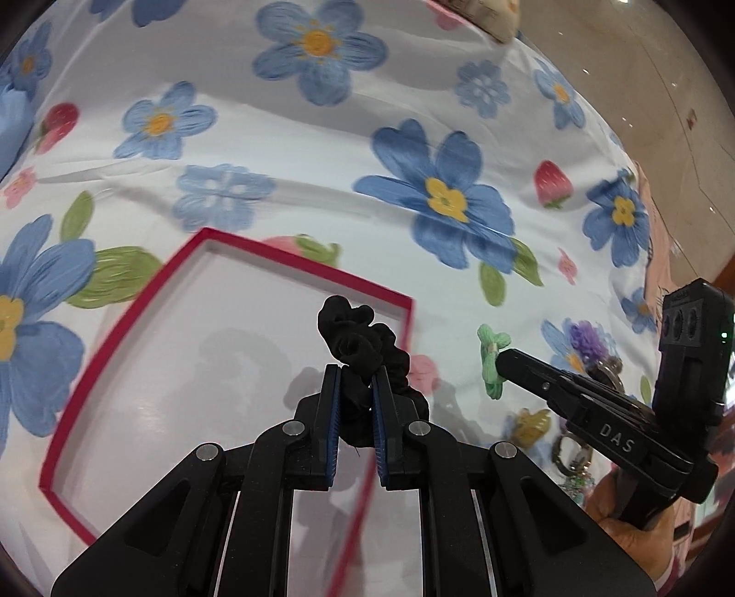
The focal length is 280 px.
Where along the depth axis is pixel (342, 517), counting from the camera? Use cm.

14.9 centimeters

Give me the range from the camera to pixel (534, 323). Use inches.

12.9 inches

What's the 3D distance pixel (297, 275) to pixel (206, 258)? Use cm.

9.4 centimeters

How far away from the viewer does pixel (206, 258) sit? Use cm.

24.8 centimeters

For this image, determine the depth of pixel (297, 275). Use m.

0.257 meters

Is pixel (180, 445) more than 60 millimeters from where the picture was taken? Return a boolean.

True

